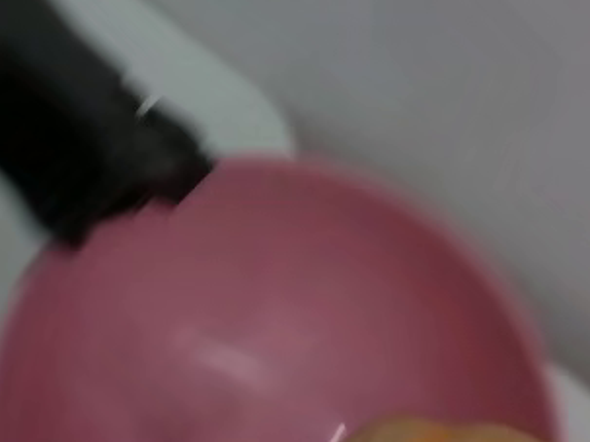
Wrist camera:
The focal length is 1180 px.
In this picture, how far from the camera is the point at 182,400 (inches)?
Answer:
roughly 17.5 in
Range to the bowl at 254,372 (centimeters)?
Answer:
roughly 45.8 cm
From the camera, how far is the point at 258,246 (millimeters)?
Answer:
roughly 452 mm
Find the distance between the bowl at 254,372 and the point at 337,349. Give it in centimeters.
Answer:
roughly 3.3 cm
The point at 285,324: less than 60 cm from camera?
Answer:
yes
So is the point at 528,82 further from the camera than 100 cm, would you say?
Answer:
no
